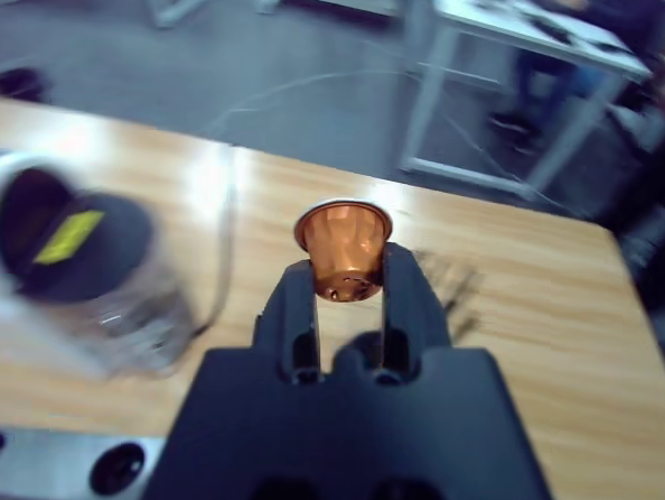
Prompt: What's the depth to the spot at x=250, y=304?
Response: 0.42m

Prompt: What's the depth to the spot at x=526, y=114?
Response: 2.10m

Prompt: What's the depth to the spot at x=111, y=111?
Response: 1.82m

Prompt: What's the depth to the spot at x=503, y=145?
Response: 2.14m

